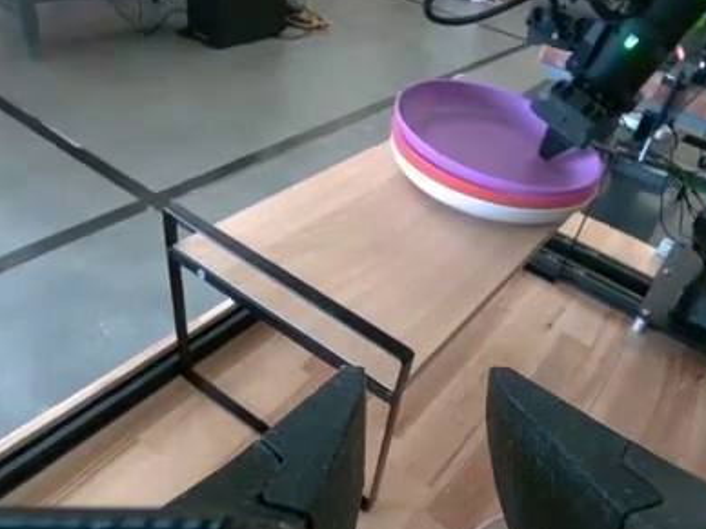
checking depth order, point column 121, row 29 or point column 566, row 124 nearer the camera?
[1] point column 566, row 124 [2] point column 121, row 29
[1] point column 566, row 124
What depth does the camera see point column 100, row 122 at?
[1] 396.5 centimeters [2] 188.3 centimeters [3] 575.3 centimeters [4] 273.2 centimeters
[4] 273.2 centimeters
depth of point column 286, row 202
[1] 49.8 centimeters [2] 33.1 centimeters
[1] 49.8 centimeters
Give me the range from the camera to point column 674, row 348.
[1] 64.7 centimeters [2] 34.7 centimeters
[1] 64.7 centimeters
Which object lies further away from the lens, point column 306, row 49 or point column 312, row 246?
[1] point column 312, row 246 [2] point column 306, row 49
[2] point column 306, row 49
